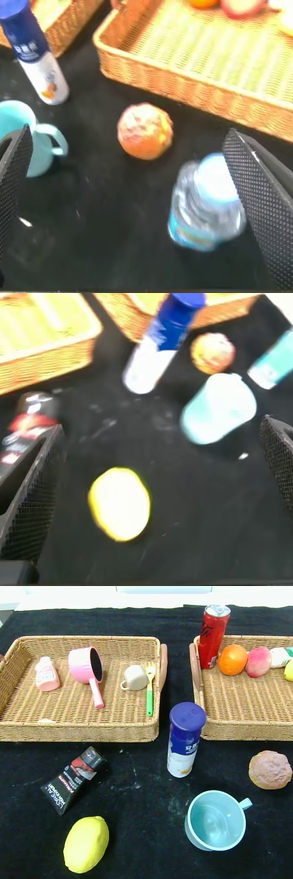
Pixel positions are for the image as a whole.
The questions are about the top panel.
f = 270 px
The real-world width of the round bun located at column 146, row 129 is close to 7.7 cm.
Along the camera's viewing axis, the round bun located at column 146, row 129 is 34.5 cm out.
